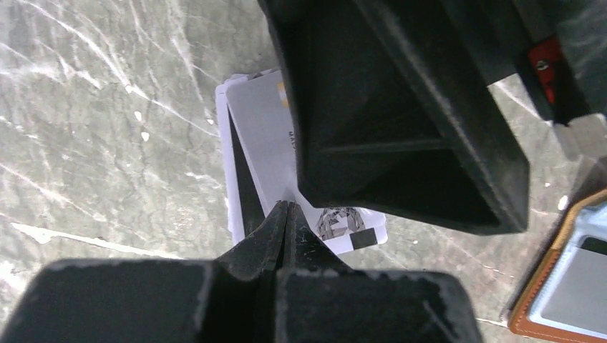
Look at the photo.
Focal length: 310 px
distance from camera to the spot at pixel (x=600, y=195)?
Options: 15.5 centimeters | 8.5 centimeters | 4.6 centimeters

15.5 centimeters

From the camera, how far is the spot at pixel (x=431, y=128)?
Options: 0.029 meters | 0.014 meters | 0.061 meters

0.061 meters

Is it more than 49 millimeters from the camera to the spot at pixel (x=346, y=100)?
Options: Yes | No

Yes

